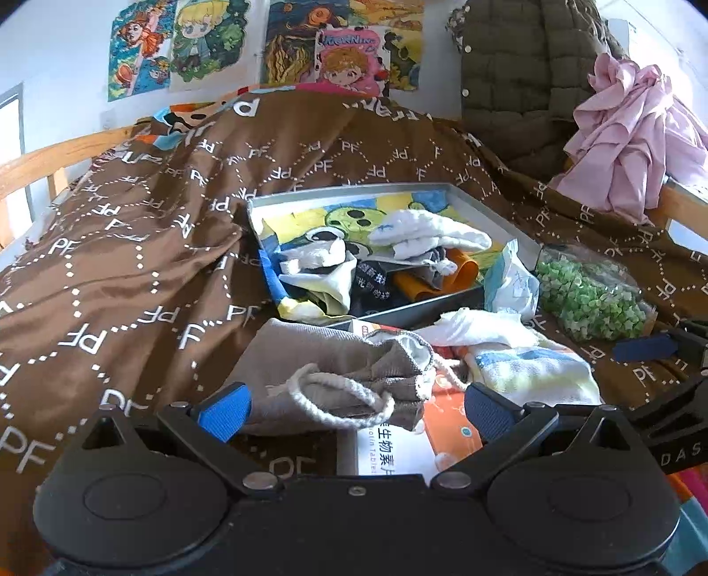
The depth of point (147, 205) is 38.5 centimetres.
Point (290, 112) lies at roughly 56.1 centimetres from the camera.
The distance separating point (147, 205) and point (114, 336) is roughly 27.6 centimetres.
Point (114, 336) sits 19.7 centimetres from the camera.
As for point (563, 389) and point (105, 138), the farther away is point (105, 138).
